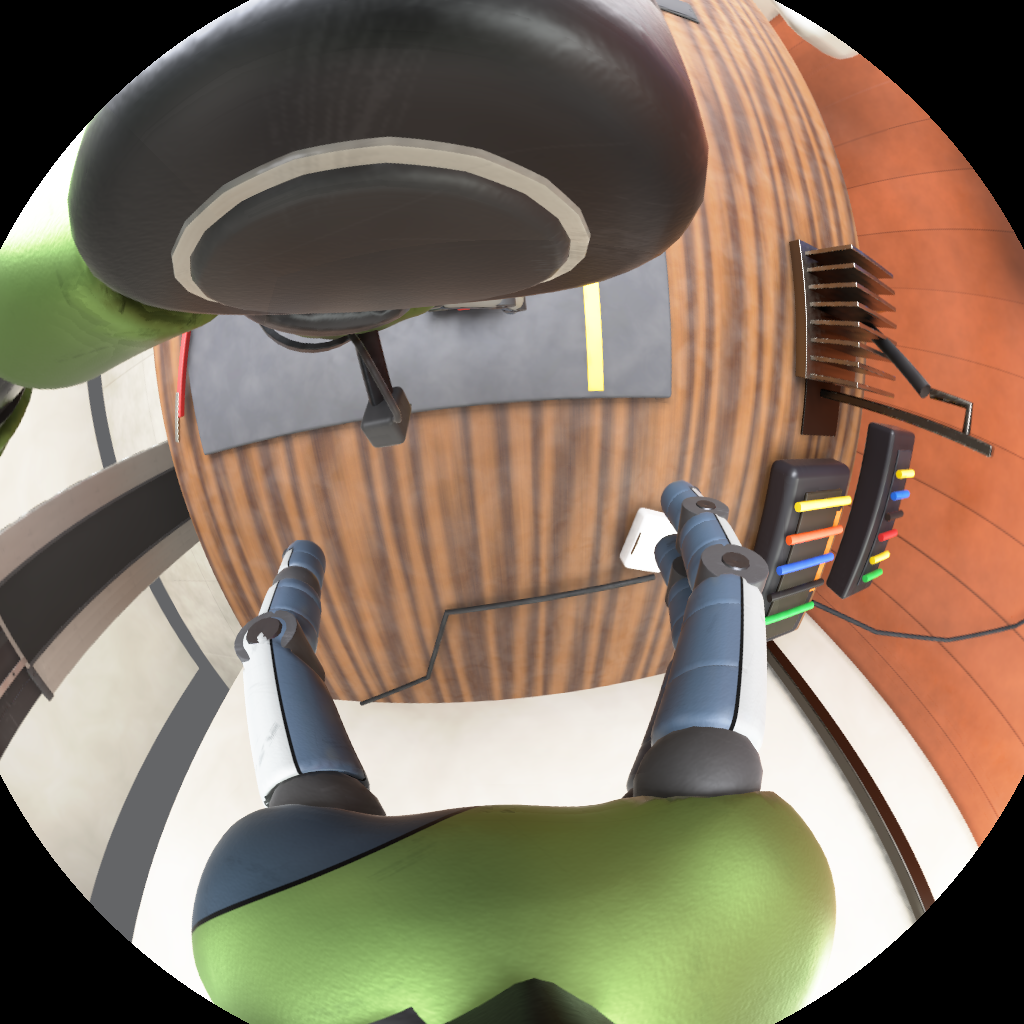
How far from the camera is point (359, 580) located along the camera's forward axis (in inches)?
19.93

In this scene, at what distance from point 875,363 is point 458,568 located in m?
1.556

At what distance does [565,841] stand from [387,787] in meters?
1.135

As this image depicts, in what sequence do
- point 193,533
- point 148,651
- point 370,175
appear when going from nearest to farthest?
1. point 370,175
2. point 193,533
3. point 148,651

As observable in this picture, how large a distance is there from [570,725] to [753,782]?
1.143m

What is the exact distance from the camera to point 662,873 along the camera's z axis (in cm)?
1.7

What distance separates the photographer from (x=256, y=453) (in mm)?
409

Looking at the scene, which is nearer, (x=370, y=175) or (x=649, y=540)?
(x=370, y=175)

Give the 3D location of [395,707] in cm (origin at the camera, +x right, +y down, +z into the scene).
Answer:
(-41.1, 68.9, 104.2)

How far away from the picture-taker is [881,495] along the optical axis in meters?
0.433

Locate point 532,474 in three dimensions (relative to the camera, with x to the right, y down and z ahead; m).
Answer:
(0.027, -0.050, 0.456)

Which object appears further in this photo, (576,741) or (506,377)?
(576,741)

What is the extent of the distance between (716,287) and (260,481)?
72.3 centimetres

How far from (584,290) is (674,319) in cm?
13.4

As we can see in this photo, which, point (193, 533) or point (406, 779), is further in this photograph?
point (406, 779)

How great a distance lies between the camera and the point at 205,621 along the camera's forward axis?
1.458m

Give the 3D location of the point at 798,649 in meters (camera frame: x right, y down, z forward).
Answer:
(1.200, 0.576, 1.021)

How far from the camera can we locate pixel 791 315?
367 mm

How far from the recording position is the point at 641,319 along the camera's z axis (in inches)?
14.42

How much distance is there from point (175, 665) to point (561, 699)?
2.562m

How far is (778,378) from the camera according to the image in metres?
0.412

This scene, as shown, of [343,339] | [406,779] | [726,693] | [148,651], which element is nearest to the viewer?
[726,693]

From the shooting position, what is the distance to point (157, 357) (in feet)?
1.036
